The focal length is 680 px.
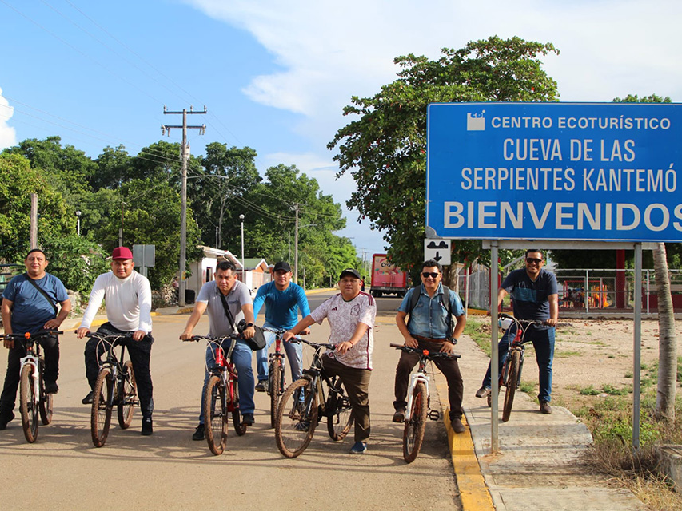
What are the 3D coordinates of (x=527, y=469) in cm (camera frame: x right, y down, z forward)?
(155, 178, 566)

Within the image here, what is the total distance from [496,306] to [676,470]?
1.97m

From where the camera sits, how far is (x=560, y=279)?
88.4ft

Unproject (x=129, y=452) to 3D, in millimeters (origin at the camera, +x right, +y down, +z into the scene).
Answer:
(-1946, 1810, 6215)

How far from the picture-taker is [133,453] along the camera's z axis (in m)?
6.19

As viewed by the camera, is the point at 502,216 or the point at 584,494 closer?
the point at 584,494

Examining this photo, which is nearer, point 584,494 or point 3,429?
point 584,494

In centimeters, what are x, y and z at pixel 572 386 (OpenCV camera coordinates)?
(333, 187, 973)

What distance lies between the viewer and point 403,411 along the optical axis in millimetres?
6370

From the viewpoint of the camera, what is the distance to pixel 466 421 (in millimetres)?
6931

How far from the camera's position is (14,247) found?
23937 millimetres

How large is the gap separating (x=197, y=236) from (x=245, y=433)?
3760 cm

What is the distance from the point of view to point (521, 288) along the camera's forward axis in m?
7.46

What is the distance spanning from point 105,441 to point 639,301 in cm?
506

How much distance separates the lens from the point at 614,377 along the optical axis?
10.7 m

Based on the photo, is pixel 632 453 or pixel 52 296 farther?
pixel 52 296

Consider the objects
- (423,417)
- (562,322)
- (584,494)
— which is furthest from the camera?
(562,322)

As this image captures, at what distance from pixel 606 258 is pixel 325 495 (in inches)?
1363

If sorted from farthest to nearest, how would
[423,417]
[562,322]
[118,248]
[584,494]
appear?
[562,322], [118,248], [423,417], [584,494]

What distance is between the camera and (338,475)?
5582mm

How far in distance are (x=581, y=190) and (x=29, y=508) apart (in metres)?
5.12

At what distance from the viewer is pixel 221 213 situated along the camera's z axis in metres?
79.4

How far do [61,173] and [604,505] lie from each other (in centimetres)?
7574
